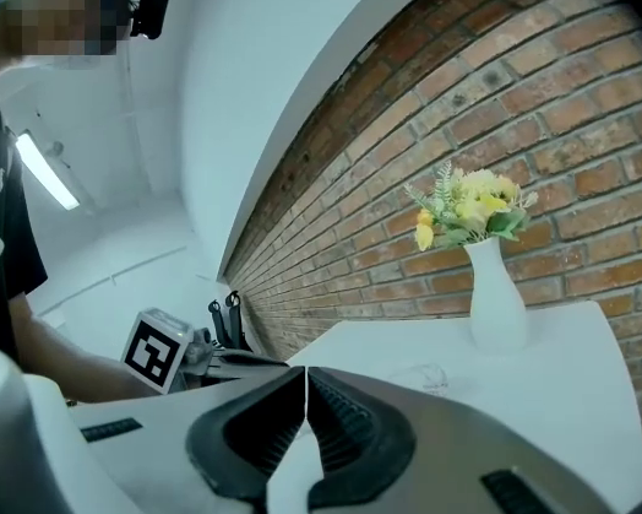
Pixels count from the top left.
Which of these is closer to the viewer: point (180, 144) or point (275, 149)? point (275, 149)
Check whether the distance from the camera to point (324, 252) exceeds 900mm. No
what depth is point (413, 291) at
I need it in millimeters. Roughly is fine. 477
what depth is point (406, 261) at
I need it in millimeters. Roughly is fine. 471
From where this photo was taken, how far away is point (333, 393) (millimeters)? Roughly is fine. 77
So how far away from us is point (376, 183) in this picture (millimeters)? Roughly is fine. 464
